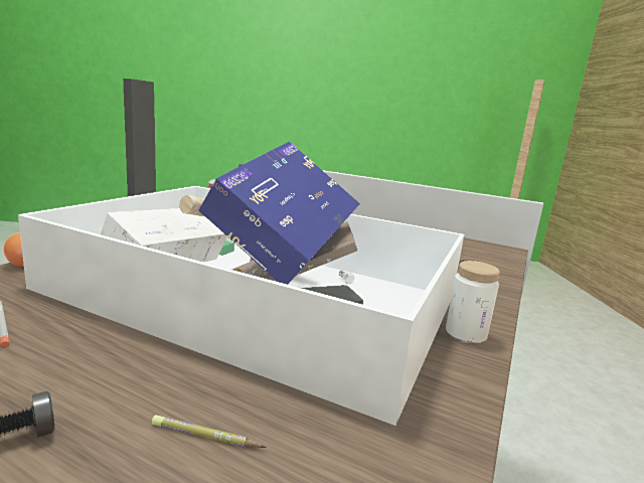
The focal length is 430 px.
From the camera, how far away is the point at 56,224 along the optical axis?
0.607 m

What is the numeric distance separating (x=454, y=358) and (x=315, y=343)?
0.228 meters

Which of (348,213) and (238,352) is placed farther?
(348,213)

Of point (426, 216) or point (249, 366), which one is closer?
point (249, 366)

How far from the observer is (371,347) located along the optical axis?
43.9cm

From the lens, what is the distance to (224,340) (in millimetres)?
521

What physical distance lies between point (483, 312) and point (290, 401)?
0.309 m

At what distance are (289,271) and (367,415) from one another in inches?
7.51

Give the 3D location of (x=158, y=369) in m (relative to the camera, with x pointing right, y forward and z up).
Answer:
(-0.192, 0.501, -0.150)

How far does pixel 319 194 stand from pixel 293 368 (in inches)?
10.29

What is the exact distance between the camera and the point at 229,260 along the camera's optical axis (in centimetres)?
87.5

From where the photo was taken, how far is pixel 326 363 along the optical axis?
18.37 inches

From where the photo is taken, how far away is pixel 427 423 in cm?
45.7

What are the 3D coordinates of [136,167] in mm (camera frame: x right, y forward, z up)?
(-1062, 2440, 422)

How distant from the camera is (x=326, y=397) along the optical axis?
0.477 meters

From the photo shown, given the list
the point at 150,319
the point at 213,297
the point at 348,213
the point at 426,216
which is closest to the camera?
the point at 213,297

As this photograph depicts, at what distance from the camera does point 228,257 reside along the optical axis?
89.3 cm

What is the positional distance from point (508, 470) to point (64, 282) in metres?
1.637

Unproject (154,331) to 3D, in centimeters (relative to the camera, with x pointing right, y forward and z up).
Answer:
(-22.4, 57.0, -12.0)

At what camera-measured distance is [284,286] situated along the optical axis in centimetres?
46.7

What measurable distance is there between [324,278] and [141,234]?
1.118 feet

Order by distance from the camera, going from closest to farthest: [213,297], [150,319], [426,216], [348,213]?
1. [213,297]
2. [150,319]
3. [348,213]
4. [426,216]
